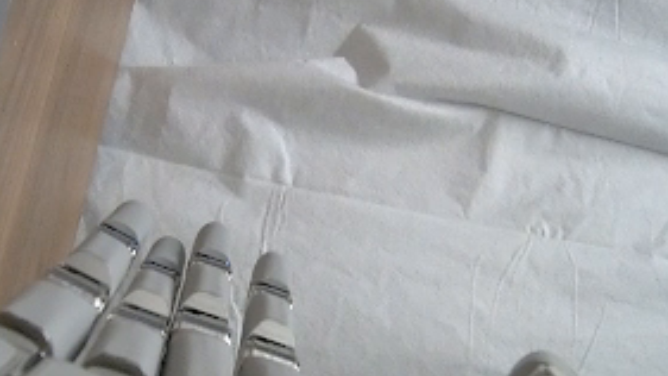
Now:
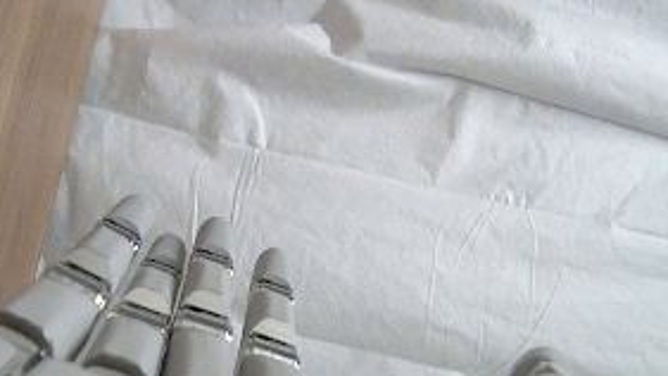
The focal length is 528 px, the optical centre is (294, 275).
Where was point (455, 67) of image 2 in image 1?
[485, 97]
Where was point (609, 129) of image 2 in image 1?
[644, 156]
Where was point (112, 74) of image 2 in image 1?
[132, 114]
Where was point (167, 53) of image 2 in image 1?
[189, 90]
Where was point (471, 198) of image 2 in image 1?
[507, 231]
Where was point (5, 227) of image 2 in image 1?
[26, 277]
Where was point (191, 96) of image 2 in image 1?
[214, 133]
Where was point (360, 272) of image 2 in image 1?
[395, 312]
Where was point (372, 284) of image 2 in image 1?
[408, 324]
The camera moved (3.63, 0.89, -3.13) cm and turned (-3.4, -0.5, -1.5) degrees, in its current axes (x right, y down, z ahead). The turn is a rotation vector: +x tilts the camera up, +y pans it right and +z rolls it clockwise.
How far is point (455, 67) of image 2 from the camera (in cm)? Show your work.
In image 1: (485, 97)
Lens distortion: small, but non-square pixels can throw off triangulation
Estimated depth ≈ 58.1 cm
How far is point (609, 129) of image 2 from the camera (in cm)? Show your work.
In image 1: (644, 156)
Lens distortion: small, but non-square pixels can throw off triangulation
Estimated depth ≈ 62.3 cm
